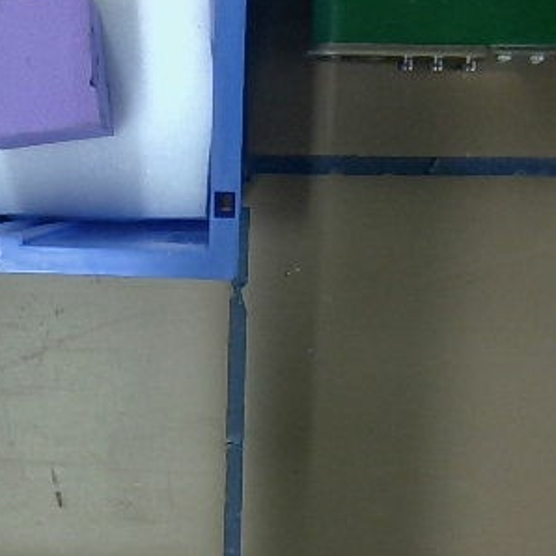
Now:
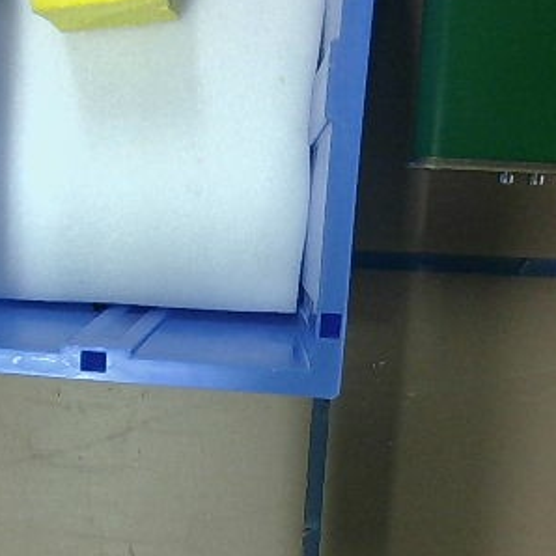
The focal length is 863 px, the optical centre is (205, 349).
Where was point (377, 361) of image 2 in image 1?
[292, 267]
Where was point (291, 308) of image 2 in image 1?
[202, 212]
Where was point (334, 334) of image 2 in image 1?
[229, 214]
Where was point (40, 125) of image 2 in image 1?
out of view
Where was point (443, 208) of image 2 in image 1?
[351, 108]
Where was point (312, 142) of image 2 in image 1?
[212, 37]
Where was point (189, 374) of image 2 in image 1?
[83, 259]
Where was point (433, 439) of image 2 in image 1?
[352, 345]
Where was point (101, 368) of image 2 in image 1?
out of view
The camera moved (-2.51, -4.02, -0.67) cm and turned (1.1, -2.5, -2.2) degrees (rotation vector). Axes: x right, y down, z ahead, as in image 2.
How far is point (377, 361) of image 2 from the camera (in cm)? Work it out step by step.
Match in image 1: (292, 267)
Lens distortion: small
With the camera's turn undone = (292, 267) rotated by (-1.1, 2.5, 2.2) degrees = (333, 287)
Parallax in y = 287 - 361 = -74 px
Pixels from centre = 287 - 349 = -62 px
Depth = (focal length * move down - pixels from centre * move ahead) / parallax = (863 * (-4.02) - (-62) * (-0.67)) / (-74) = (-3469.26 - 41.54) / (-74) = -3510.8 / (-74) = 47.4 cm
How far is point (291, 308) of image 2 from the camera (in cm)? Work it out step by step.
Match in image 1: (202, 212)
Lens distortion: small
With the camera's turn undone = (202, 212) rotated by (-1.1, 2.5, 2.2) degrees = (245, 230)
Parallax in y = 230 - 308 = -78 px
Pixels from centre = 230 - 349 = -119 px
Depth = (focal length * move down - pixels from centre * move ahead) / parallax = (863 * (-4.02) - (-119) * (-0.67)) / (-78) = (-3469.26 - 79.73) / (-78) = -3548.99 / (-78) = 45.5 cm
